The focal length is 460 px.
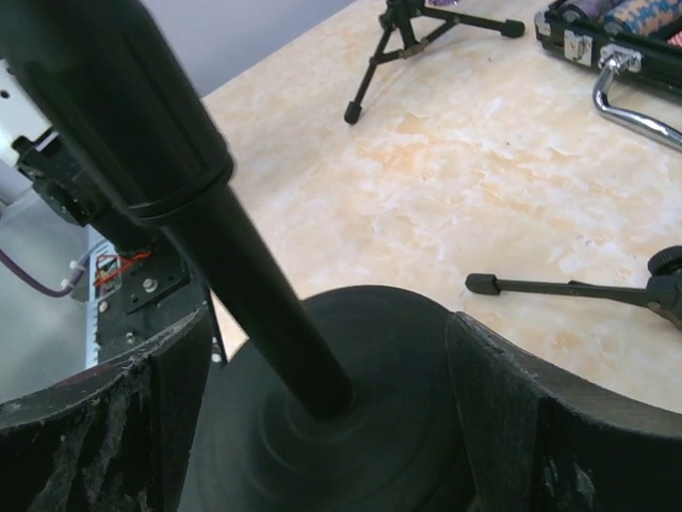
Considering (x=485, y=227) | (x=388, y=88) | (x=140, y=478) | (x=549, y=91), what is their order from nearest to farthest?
(x=140, y=478) → (x=485, y=227) → (x=549, y=91) → (x=388, y=88)

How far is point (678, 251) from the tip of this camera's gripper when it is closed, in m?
0.202

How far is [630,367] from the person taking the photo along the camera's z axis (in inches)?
9.80

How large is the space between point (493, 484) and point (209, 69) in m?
0.725

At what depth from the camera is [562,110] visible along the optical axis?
382 millimetres

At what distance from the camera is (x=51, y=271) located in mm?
541

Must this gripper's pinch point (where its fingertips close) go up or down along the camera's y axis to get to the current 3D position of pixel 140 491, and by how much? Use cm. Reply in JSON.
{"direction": "down", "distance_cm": 2.6}

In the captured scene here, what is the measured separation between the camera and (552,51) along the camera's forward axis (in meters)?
0.418

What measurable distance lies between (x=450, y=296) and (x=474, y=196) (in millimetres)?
92

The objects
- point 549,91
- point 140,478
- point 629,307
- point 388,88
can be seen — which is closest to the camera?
point 140,478

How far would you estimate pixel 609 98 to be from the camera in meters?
0.370

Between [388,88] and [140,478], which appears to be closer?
[140,478]

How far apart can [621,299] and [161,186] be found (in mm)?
259

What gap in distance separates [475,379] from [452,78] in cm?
41.7

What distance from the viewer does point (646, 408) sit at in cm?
7.8

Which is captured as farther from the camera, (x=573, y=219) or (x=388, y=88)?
(x=388, y=88)

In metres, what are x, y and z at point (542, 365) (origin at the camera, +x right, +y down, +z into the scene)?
(0.044, 0.024, 0.100)

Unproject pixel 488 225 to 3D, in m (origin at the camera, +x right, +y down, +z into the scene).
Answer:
(0.110, -0.022, 0.342)

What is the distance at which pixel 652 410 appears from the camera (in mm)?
77

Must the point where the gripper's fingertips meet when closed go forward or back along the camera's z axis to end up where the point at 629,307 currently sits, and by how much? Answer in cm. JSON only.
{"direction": "forward", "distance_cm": 11.9}

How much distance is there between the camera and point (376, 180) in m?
0.420

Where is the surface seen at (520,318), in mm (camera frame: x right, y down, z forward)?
(113, 39, 290)

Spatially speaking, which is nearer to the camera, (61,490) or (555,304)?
(61,490)

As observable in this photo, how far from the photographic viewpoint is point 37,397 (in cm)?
8.2

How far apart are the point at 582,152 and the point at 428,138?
133mm

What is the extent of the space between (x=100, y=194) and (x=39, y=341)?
17.9 cm

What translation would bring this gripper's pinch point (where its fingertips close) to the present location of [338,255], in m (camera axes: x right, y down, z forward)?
(0.002, -0.022, 0.235)
